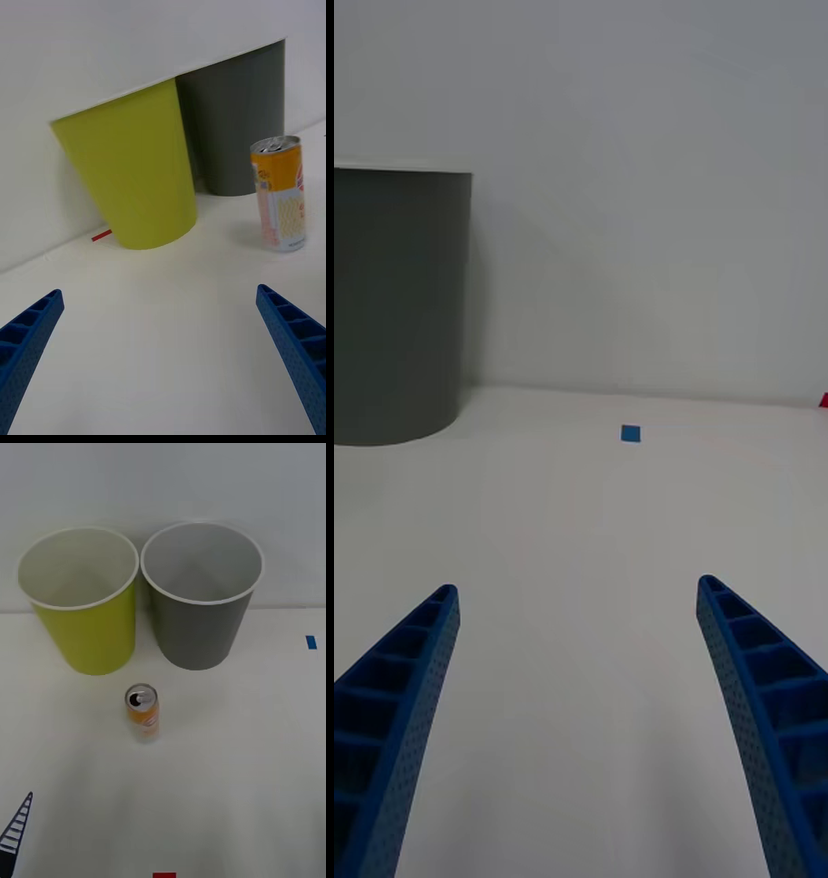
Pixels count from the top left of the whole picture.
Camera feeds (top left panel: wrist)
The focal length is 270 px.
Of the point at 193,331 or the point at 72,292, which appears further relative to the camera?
the point at 72,292

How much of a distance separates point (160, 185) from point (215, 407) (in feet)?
0.90

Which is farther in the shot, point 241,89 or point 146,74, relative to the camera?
point 146,74

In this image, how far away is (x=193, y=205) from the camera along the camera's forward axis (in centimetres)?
46.2

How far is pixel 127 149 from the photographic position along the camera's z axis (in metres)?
0.35

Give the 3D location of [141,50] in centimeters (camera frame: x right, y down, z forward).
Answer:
(-3.8, -31.4, 49.2)

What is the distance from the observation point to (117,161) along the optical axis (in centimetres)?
35.7

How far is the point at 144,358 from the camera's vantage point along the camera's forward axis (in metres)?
0.25

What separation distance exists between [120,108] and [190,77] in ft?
0.49

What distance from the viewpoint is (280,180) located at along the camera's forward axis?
286 millimetres

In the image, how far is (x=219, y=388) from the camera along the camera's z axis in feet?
0.68

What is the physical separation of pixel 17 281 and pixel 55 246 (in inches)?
3.89

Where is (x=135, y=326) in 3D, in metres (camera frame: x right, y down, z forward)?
(-0.030, 0.120, 0.298)

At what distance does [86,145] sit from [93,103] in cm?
18.0

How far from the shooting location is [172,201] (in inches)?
16.13

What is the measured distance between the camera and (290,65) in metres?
0.63

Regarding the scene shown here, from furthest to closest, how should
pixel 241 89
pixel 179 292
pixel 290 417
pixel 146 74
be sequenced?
pixel 146 74 > pixel 241 89 > pixel 179 292 > pixel 290 417
